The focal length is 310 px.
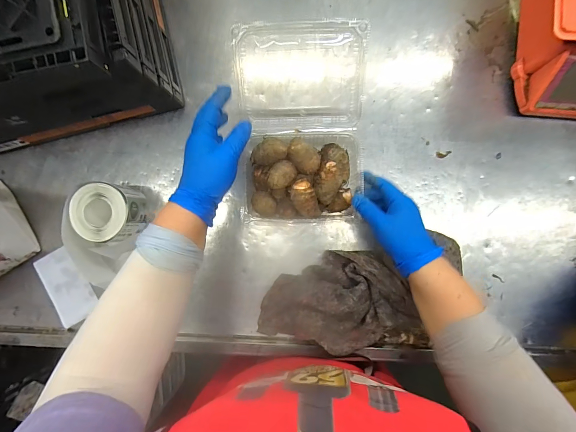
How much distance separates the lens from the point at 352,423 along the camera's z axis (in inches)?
8.49

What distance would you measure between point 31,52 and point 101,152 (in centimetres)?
23.2

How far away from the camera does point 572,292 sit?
463mm

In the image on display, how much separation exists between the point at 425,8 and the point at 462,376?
53.6cm

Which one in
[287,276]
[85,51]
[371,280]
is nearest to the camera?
[85,51]

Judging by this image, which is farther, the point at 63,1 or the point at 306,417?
the point at 63,1

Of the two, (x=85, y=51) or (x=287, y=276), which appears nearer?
(x=85, y=51)

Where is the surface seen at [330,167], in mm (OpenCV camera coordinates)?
(60, -68, 431)

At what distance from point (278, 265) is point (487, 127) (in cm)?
39.6

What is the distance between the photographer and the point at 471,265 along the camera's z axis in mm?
472

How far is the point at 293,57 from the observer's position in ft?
1.630

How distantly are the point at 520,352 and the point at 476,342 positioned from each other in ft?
0.145

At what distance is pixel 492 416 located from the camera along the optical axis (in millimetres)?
301

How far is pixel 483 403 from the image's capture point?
31.0cm

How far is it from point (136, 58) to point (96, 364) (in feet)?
1.091

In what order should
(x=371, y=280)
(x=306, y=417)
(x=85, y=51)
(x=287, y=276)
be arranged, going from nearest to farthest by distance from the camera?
(x=306, y=417), (x=85, y=51), (x=371, y=280), (x=287, y=276)

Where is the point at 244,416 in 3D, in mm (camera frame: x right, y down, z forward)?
(-32, 145, 221)

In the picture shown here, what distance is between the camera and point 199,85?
1.651 ft

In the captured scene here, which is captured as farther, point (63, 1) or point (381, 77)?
point (381, 77)

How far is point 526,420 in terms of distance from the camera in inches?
11.26

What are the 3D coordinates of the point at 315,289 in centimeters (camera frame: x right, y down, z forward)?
(4.1, 11.1, 46.1)

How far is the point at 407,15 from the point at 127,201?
0.526 metres

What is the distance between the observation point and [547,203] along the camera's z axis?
0.470 m
